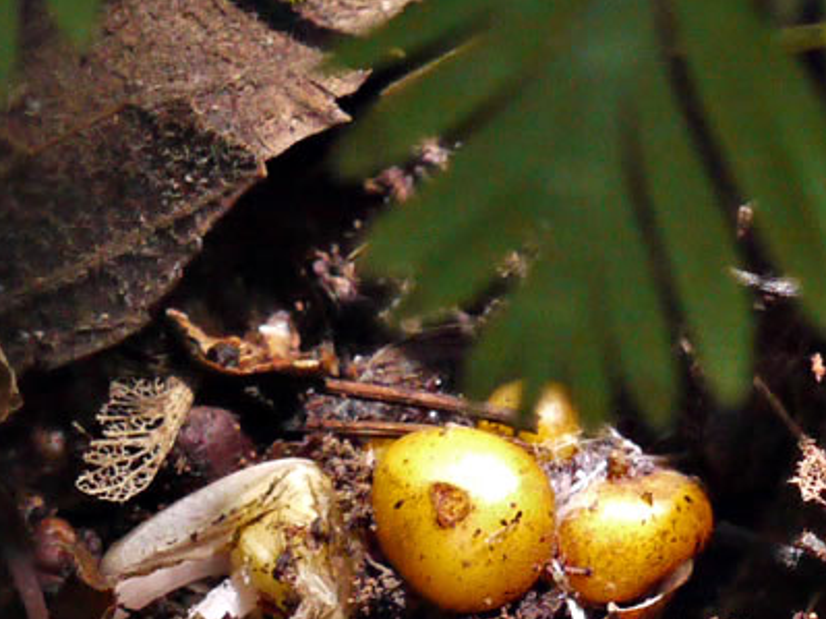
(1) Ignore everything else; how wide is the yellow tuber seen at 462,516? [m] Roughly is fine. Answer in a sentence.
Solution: To grasp the yellow tuber seen at 462,516, the gripper must open about 0.01 metres.
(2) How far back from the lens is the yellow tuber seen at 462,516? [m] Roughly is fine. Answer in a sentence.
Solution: Measured from the camera, the yellow tuber seen at 462,516 is 0.10 metres away.
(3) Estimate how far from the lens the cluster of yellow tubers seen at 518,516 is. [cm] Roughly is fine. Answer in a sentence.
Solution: The camera is separated from the cluster of yellow tubers seen at 518,516 by 10 centimetres.
